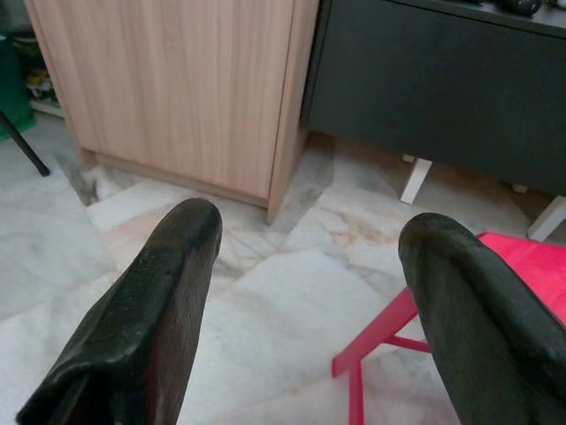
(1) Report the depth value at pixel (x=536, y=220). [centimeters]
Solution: That's 102.7 centimeters.
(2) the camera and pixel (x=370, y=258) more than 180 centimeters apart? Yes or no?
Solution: no
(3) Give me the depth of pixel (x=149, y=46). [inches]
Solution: About 27.9 inches from the camera.
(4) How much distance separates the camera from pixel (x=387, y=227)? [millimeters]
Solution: Roughly 1002 millimeters from the viewpoint.
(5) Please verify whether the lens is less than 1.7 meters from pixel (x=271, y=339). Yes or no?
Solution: yes
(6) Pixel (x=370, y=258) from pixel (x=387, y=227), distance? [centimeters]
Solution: It's about 14.0 centimeters.
